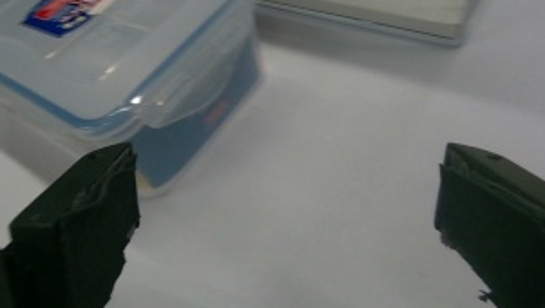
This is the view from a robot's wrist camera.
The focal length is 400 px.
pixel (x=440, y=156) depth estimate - 0.203 m
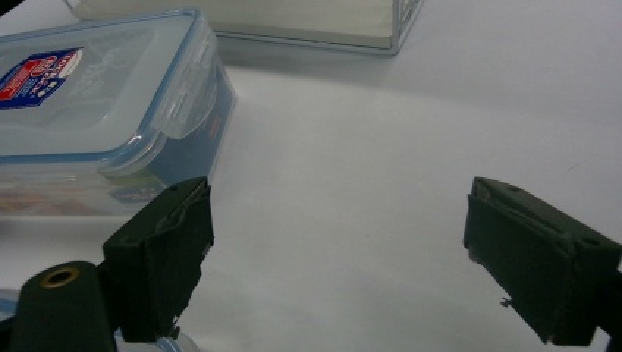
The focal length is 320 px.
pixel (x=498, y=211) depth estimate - 0.078 m
